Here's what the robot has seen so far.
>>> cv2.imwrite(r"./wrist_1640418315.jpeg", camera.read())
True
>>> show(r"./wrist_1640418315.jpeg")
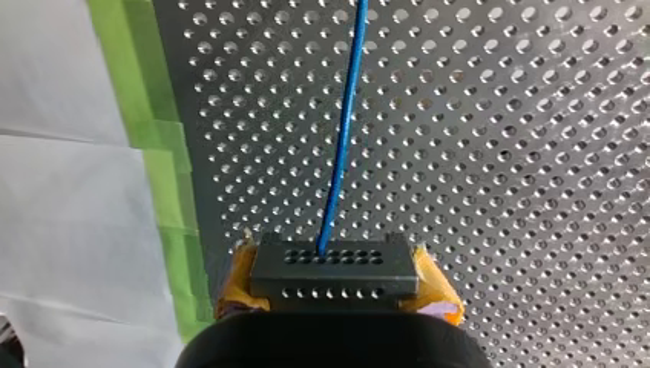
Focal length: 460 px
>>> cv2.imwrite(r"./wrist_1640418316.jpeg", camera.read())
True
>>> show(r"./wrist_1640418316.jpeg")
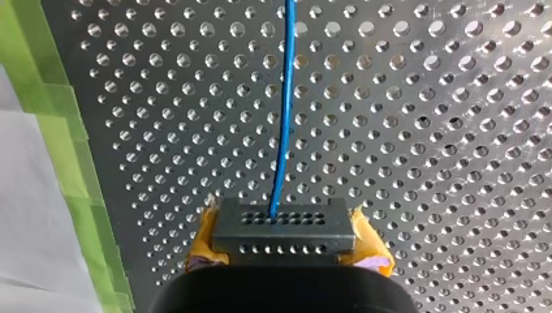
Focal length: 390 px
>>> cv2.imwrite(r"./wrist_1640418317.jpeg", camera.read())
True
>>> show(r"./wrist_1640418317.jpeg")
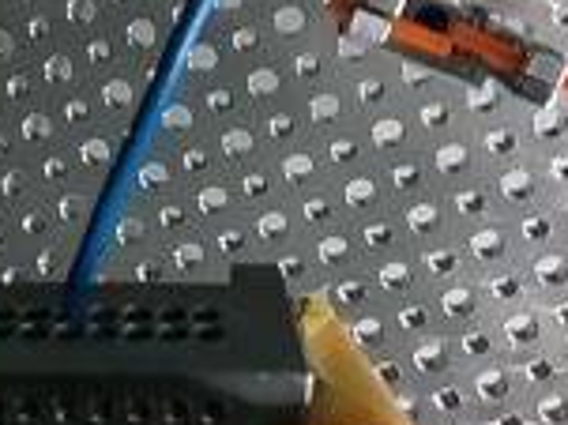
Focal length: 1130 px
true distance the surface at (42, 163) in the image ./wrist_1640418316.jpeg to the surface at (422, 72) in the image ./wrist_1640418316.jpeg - 317 mm
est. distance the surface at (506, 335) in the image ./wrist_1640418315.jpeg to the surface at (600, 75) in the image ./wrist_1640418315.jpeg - 253 mm
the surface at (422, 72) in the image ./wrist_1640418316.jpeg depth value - 244 mm
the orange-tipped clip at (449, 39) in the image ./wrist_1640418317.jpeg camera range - 183 mm
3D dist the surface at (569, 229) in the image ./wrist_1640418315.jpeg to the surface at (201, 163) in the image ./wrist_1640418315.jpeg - 305 mm
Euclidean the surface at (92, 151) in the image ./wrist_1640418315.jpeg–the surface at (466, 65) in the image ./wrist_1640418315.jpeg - 317 mm
